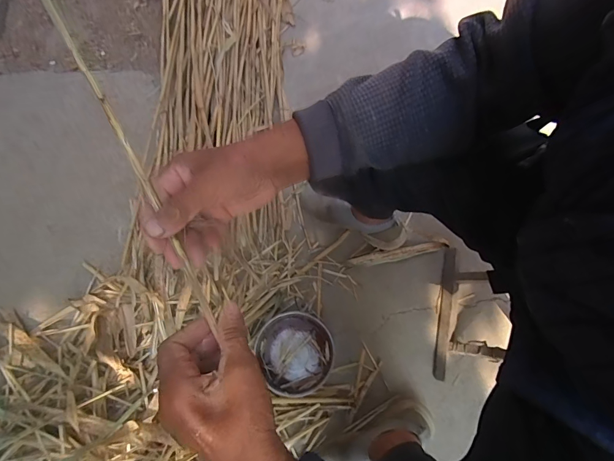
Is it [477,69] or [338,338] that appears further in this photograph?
[338,338]

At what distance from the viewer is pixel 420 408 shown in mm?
692

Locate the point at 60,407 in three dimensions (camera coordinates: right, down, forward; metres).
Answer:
(-0.476, 0.341, 0.690)

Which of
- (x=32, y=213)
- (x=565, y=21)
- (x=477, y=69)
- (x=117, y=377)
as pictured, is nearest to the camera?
(x=565, y=21)

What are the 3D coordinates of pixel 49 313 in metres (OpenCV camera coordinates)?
(-0.565, 0.182, 0.785)

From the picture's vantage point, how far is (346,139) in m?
0.324

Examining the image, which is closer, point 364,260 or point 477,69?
point 477,69

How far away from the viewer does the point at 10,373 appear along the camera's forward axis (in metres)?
0.708

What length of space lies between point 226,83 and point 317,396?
2.541ft

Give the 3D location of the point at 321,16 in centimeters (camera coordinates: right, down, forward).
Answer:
(4.6, -68.3, 114.2)

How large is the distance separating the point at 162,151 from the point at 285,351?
56.4 centimetres

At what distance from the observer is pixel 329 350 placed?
75.7 centimetres

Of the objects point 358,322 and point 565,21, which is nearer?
point 565,21

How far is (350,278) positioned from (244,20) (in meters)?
0.789

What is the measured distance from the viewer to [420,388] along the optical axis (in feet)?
2.542

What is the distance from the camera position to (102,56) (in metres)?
1.039

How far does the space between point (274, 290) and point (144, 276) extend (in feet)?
0.954

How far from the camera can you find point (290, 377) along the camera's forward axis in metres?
0.756

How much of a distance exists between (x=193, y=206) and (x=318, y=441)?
0.630m

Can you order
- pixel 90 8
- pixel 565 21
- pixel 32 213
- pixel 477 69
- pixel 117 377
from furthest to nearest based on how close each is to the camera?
pixel 90 8
pixel 32 213
pixel 117 377
pixel 477 69
pixel 565 21

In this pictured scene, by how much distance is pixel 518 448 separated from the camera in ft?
1.054

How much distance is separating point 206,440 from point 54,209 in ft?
2.804

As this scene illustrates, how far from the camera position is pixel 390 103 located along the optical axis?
1.068ft
